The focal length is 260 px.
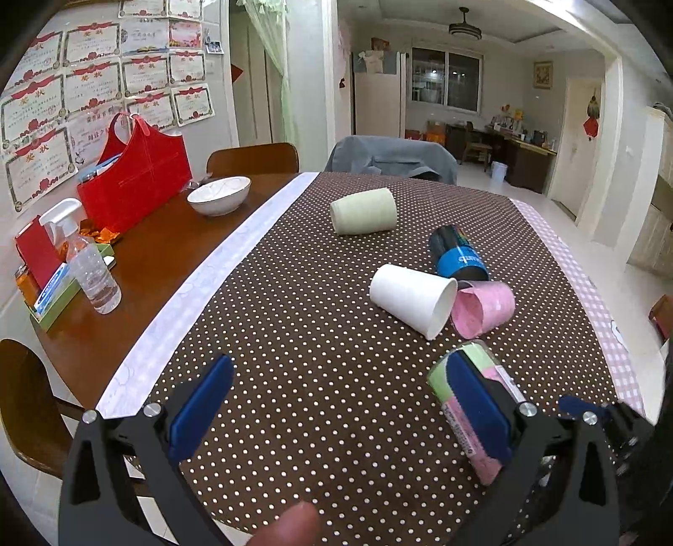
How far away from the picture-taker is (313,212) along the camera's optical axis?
0.539 meters

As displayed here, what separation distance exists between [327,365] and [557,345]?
1.022ft

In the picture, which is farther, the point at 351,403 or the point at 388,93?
the point at 388,93

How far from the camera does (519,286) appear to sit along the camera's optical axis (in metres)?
0.347

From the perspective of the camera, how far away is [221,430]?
20.0cm

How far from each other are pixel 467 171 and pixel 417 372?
3.952m

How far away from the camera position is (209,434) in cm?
19.5

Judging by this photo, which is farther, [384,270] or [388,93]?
[388,93]

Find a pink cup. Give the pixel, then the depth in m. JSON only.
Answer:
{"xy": [488, 307], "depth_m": 0.246}

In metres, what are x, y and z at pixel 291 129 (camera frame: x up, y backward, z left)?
(1.349, -2.003, 0.417)

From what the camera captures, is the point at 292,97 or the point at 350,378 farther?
the point at 292,97

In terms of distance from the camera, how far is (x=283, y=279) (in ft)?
1.222

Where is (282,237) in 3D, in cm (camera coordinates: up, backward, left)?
(8.0, -46.4, 10.2)

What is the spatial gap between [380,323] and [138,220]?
30.61 inches

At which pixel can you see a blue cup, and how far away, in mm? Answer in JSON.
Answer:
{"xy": [459, 256], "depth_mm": 304}

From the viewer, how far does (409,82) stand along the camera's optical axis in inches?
139.07

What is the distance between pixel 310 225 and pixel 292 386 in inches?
13.02

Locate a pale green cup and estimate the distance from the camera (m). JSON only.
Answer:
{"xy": [364, 216], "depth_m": 0.426}

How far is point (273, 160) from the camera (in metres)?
0.905

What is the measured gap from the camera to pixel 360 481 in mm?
166

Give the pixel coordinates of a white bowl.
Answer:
(219,195)

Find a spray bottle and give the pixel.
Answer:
[91,273]

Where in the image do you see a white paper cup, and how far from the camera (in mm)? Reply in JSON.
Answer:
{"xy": [412, 298], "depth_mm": 261}
